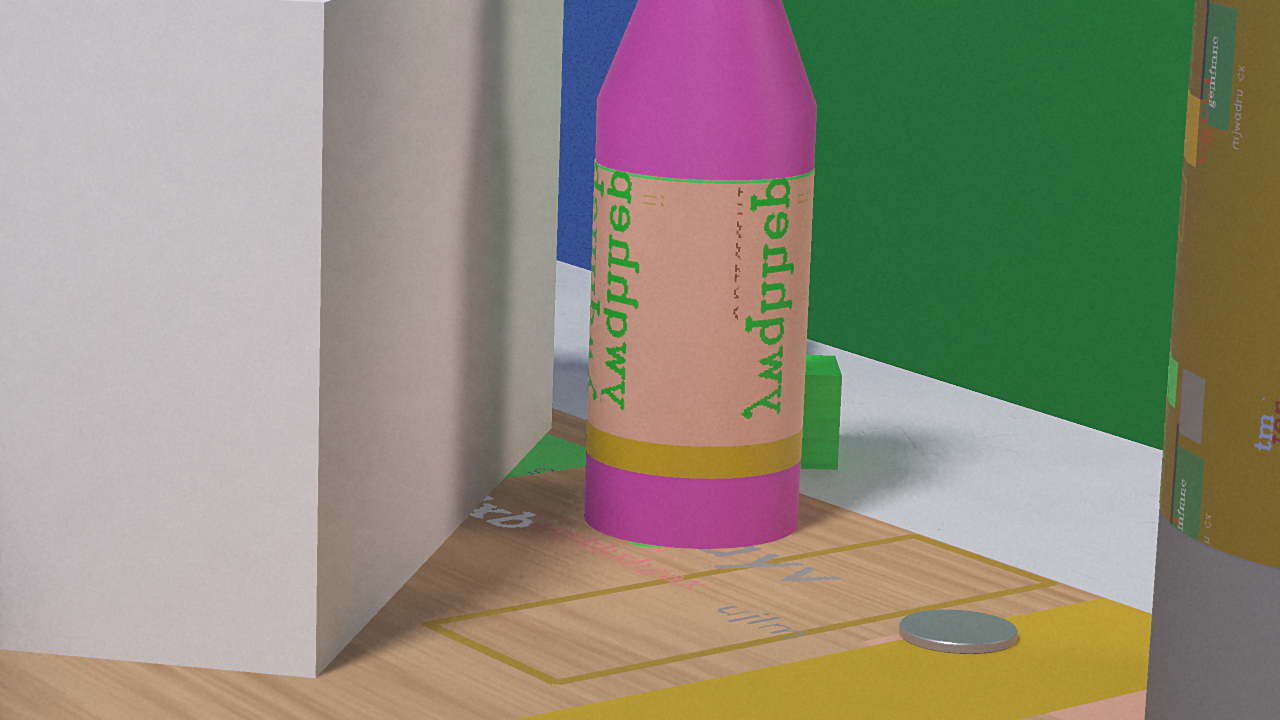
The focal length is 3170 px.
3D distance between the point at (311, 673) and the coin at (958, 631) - 4.9 inches.
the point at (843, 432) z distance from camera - 30.1 inches.
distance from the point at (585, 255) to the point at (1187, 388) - 126.8 inches.
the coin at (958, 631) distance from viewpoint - 23.5 inches.
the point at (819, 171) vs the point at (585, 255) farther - The point at (585, 255).
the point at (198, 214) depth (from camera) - 21.6 inches.
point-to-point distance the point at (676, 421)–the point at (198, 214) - 5.4 inches.
